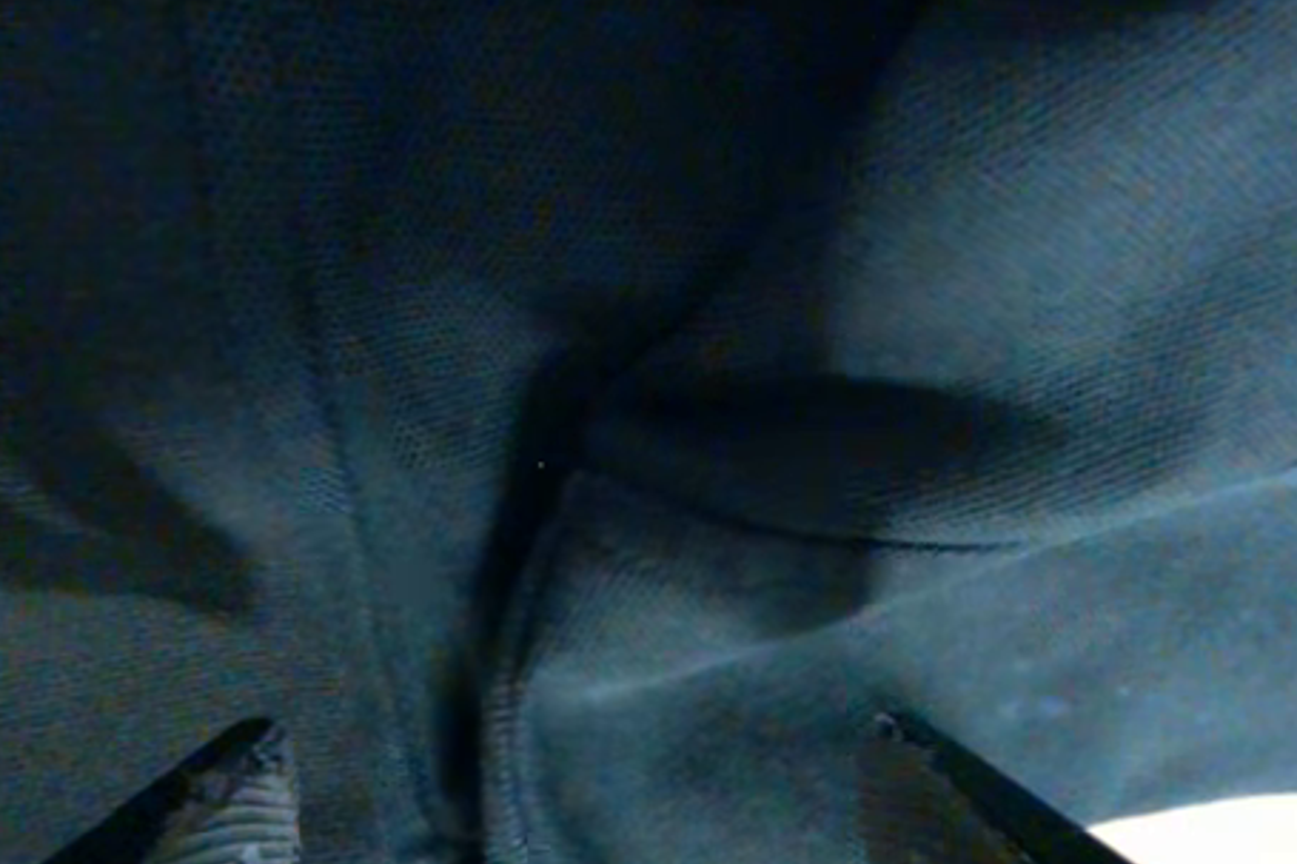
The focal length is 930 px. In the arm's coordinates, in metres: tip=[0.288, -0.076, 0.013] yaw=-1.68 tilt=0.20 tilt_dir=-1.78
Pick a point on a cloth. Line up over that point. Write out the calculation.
Cloth: pixel (551, 352)
Spot straight below the gripper: (545, 656)
Error right in the picture ≈ 0.002 m
Error up in the picture ≈ 0.036 m
Picture right, in the arm's axes = (cos(yaw), sin(yaw)) = (cos(-1.68), sin(-1.68)) = (-0.109, -0.994)
Picture up, in the arm's axes = (-sin(yaw), cos(yaw)) = (0.994, -0.109)
Move = error right × picture right + error up × picture up = 0.002 × (-0.109, -0.994) + 0.036 × (0.994, -0.109) = (0.036, -0.006) m
New position = tip + move = (0.288, -0.076) + (0.036, -0.006) = (0.324, -0.082) m
Distance to move = √(0.036² + (-0.006)²) = 0.036 m
Already lined up (within 0.02 m)? 0.036 ≥ 0.02, so no
